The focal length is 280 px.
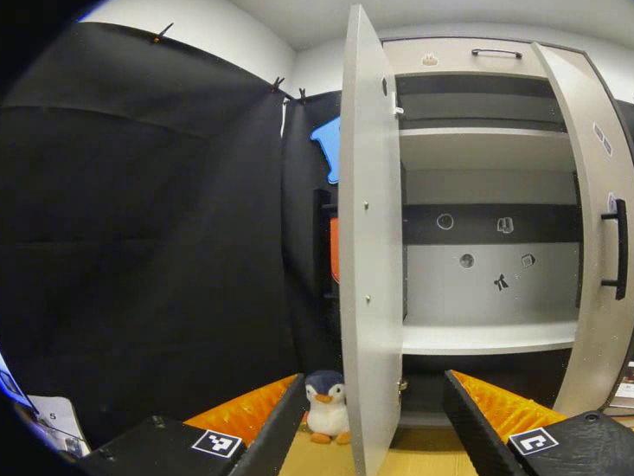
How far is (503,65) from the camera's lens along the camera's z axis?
353mm

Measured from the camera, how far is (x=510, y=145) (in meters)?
0.44

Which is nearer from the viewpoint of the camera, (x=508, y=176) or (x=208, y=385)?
(x=508, y=176)

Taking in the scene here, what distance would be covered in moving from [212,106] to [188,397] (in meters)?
1.07

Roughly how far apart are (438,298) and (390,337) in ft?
1.23

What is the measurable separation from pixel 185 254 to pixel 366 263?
0.68 m

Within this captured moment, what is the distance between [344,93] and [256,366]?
102.2 cm

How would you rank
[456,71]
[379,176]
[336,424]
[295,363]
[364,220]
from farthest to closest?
[295,363] → [336,424] → [456,71] → [379,176] → [364,220]

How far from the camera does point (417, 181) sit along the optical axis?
687 millimetres

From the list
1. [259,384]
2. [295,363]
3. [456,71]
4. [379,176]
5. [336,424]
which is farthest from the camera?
[295,363]

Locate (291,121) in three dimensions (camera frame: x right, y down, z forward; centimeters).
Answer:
(-13.9, -60.7, 118.0)

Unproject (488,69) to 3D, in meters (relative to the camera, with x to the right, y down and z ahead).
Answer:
(0.306, -0.391, 0.370)

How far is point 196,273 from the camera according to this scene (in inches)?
31.39

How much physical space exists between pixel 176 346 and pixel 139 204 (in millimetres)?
465

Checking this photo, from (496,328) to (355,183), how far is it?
50.9 centimetres

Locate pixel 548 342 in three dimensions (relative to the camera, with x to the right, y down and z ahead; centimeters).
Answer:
(40.7, 21.3, 33.2)

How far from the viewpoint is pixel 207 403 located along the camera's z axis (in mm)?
725

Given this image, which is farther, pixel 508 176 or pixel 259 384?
pixel 259 384

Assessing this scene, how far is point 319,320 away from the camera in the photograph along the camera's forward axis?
107.9cm

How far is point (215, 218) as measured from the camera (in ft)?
2.84

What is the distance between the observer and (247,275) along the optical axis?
3.155 ft

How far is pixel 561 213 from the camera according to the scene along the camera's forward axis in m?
0.52

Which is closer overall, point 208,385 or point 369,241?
point 369,241
